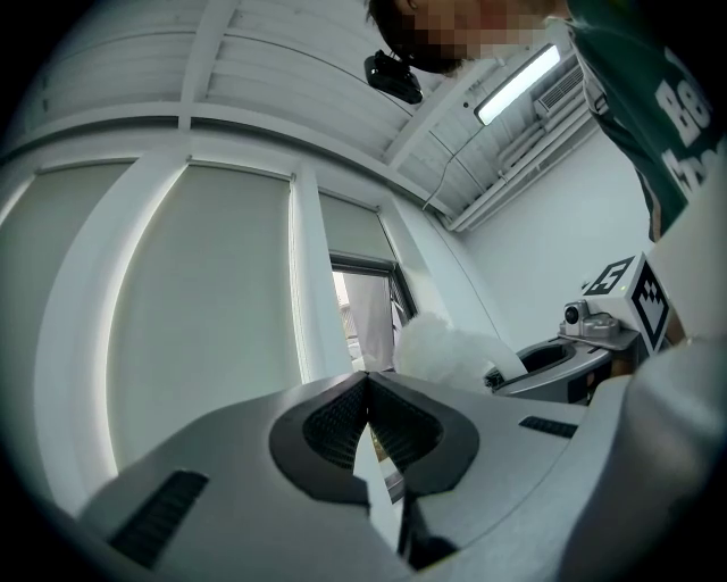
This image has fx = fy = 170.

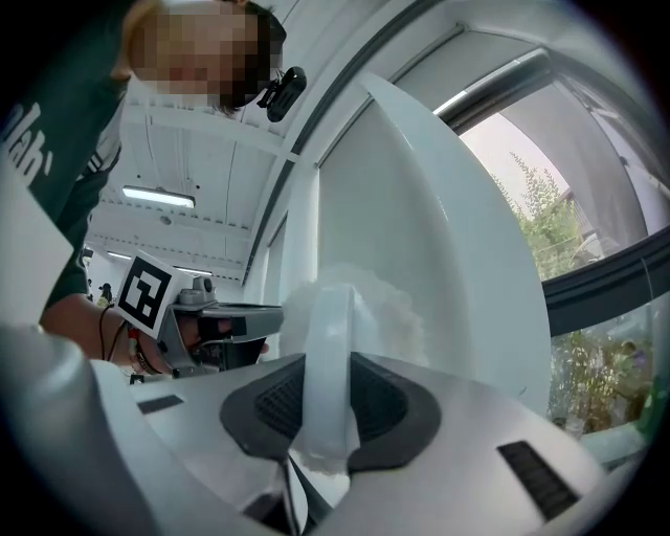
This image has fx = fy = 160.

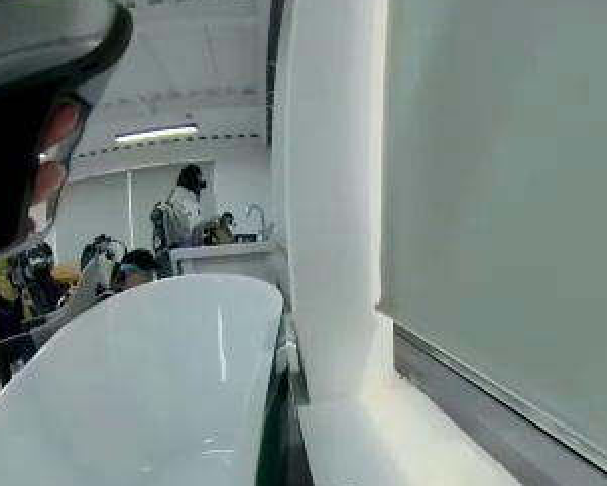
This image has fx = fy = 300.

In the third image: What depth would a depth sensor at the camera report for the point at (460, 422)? Close to 395 millimeters.
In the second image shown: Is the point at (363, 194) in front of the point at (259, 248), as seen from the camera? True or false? True
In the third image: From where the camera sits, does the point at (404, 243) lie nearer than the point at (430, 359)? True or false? True
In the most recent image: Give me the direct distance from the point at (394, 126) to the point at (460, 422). About 530 millimeters apart.
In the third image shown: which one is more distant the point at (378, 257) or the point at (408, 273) Looks like the point at (378, 257).
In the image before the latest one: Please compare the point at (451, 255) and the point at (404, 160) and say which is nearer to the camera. The point at (451, 255) is in front.
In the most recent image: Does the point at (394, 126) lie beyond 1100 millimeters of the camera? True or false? False
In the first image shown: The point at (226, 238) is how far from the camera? Approximately 633 millimeters.
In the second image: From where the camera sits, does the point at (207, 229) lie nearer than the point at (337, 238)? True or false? False
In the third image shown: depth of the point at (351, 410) Roughly 527 millimeters from the viewpoint.
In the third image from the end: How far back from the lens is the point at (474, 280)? The depth is 1635 millimeters.
